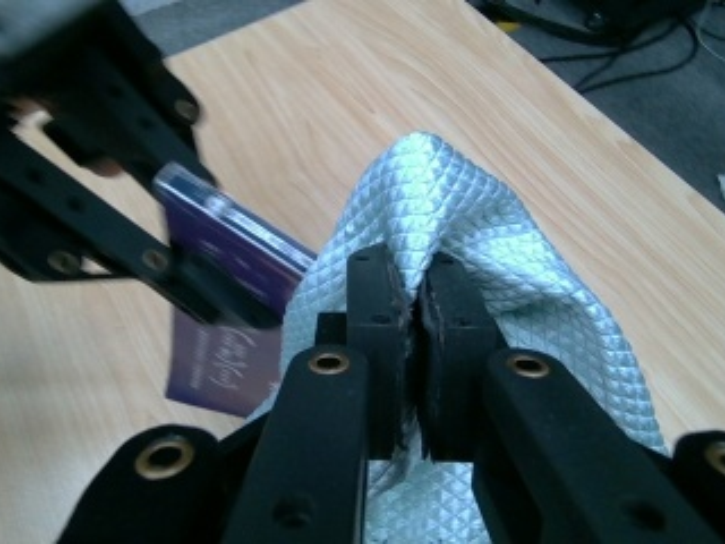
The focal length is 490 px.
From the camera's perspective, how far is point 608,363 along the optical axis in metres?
0.11

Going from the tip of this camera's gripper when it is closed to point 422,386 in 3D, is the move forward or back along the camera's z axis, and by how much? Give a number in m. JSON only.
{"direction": "back", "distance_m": 0.021}

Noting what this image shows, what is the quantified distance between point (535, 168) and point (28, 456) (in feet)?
1.44

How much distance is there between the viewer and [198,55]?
49.2 centimetres

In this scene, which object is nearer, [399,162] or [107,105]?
[399,162]

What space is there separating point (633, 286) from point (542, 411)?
0.36 metres

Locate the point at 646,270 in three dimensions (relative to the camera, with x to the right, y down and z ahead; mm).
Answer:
(220, -1, 381)

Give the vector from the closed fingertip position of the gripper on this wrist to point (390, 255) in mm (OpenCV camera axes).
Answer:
(-2, -12, -6)

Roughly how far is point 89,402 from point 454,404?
0.33m

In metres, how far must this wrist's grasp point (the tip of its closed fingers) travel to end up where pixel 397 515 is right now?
0.05

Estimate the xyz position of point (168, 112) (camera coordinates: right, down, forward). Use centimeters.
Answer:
(-5.6, -4.6, 14.1)

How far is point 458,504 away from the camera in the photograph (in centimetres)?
11.5

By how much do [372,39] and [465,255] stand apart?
1.488 ft

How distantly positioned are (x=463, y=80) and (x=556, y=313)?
1.352 feet

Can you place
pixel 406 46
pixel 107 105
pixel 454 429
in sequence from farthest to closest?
pixel 406 46 > pixel 107 105 > pixel 454 429

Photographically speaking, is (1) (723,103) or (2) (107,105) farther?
(1) (723,103)

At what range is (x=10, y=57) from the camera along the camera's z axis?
10.4 centimetres

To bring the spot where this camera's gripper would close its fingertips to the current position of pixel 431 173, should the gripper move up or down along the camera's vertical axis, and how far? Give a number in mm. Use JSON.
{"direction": "up", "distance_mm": 30}

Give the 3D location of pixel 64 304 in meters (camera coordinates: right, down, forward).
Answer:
(-0.223, 0.025, 0.364)

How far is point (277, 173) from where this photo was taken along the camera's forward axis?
1.391 ft

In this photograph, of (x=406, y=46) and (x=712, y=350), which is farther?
(x=406, y=46)

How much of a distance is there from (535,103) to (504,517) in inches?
18.22

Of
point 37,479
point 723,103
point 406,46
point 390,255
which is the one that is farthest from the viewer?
point 723,103

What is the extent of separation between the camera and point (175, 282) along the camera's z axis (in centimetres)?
14.1

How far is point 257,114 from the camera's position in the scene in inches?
17.97

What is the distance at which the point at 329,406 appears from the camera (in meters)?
0.06

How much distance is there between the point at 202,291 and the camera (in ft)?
0.47
